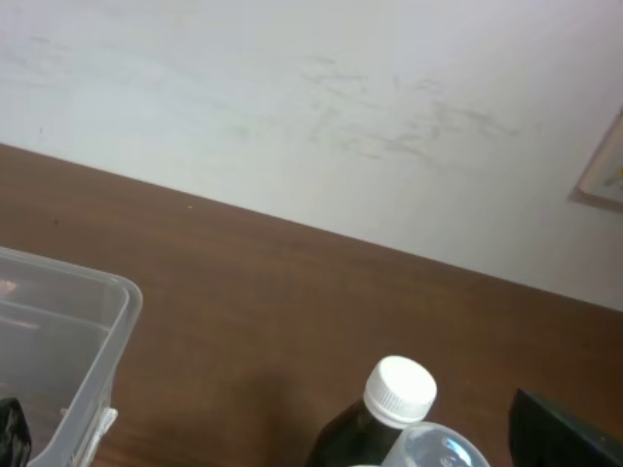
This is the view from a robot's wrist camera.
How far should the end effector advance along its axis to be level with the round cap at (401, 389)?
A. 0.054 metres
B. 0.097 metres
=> B. 0.097 metres
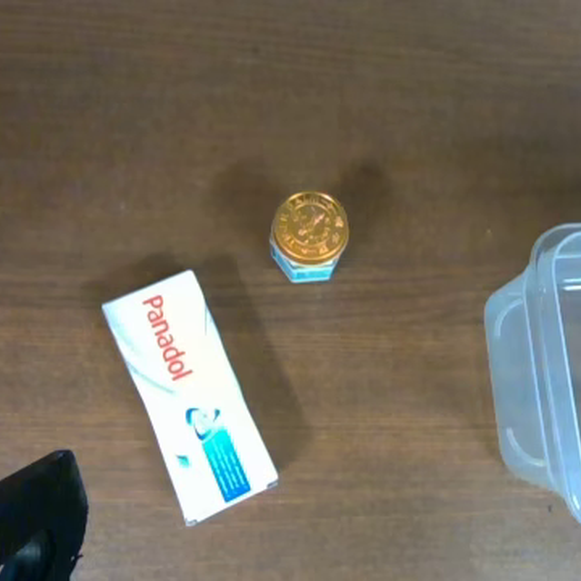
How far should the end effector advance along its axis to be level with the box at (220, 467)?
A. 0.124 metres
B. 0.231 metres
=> A. 0.124 metres
